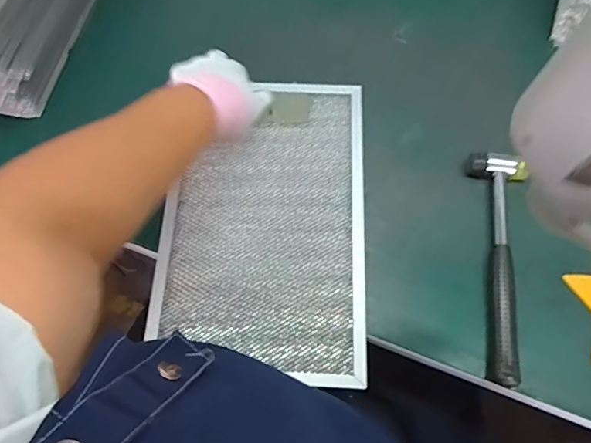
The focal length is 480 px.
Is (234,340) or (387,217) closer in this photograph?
(234,340)

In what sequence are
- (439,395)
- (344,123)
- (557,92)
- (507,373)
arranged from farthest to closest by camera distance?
(344,123)
(439,395)
(507,373)
(557,92)

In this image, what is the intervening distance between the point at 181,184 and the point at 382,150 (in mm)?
221

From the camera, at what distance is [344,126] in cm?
55.4

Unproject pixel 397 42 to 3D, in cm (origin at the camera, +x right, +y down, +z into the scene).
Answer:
(13.4, -23.5, 64.8)

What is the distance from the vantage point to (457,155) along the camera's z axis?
0.544m

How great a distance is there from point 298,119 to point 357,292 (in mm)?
215

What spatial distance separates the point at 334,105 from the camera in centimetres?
56.6

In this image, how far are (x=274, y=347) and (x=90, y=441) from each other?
0.257m

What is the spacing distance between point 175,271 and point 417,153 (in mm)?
291

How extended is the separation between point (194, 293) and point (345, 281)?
149 millimetres

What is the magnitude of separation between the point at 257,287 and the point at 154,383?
9.08 inches

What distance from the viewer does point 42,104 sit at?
567mm

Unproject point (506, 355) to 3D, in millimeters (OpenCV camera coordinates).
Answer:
(188, 120, 436)

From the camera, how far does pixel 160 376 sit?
0.257 meters

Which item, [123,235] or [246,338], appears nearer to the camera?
[123,235]

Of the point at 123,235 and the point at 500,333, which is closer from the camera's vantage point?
the point at 123,235

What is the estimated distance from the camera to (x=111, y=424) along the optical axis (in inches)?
8.32

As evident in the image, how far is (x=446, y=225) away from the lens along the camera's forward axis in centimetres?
50.7

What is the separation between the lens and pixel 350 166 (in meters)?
0.529

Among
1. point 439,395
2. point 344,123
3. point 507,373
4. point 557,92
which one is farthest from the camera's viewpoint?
point 344,123

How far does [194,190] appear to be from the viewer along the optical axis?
51.3cm

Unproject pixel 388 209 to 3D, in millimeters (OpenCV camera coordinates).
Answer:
(97, -12, 509)
